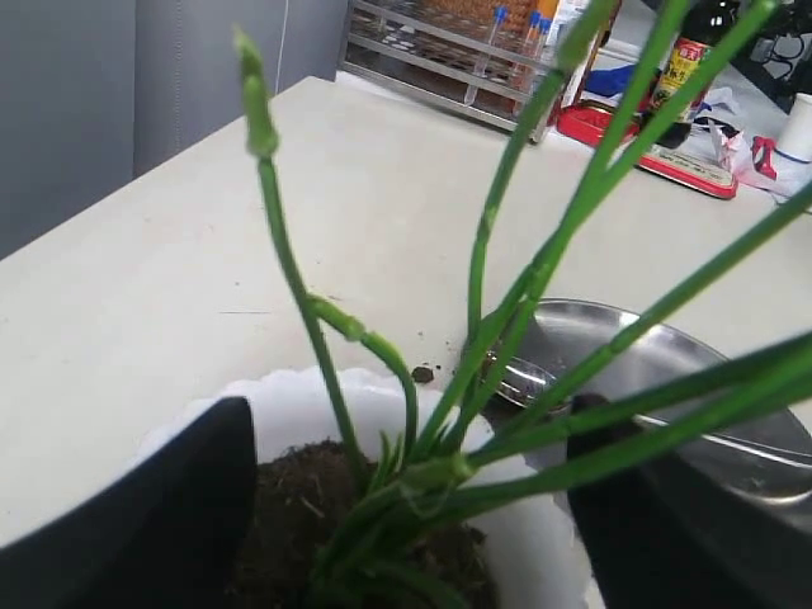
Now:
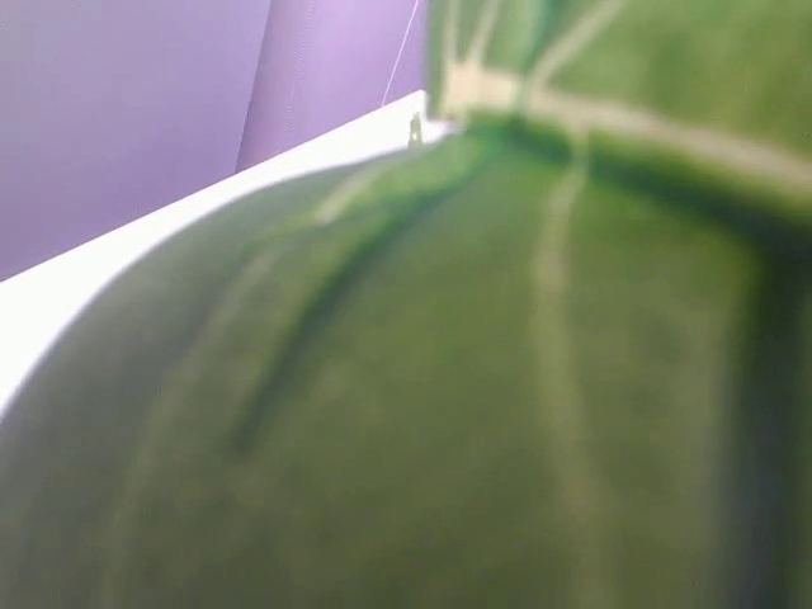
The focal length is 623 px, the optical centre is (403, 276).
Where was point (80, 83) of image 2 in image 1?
out of view
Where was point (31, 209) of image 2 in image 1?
out of view
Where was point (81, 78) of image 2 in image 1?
out of view
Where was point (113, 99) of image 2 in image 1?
out of view
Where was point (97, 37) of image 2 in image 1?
out of view
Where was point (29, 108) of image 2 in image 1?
out of view
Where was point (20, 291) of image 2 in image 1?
out of view
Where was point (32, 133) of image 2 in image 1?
out of view
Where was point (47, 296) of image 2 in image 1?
out of view
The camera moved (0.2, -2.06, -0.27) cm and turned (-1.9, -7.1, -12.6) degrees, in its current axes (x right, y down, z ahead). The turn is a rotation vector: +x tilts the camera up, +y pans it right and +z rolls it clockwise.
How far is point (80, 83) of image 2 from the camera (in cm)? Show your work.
Same point in image 1: out of view, so can't triangulate
Depth by eye ≈ 71.3 cm
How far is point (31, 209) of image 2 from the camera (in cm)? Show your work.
Same point in image 1: out of view, so can't triangulate
Depth by eye ≈ 73.4 cm
